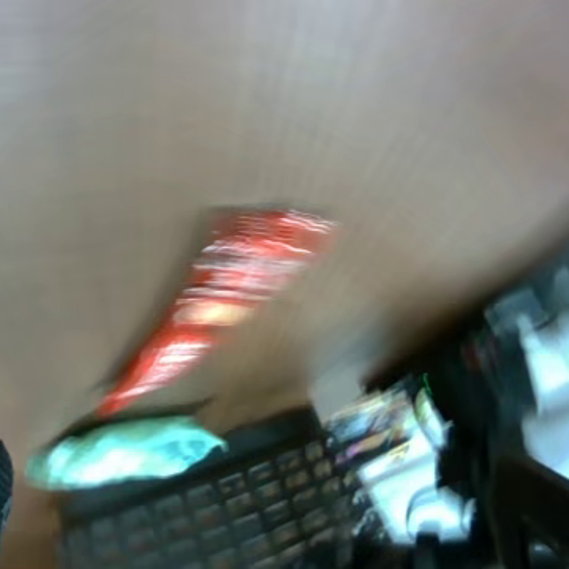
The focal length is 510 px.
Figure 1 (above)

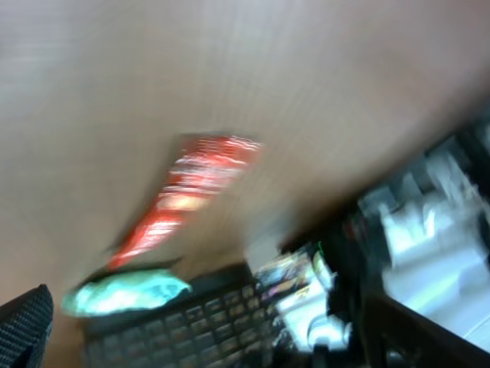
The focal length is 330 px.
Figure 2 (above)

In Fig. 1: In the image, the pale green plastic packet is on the left.
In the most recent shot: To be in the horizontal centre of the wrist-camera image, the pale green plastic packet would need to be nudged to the right.
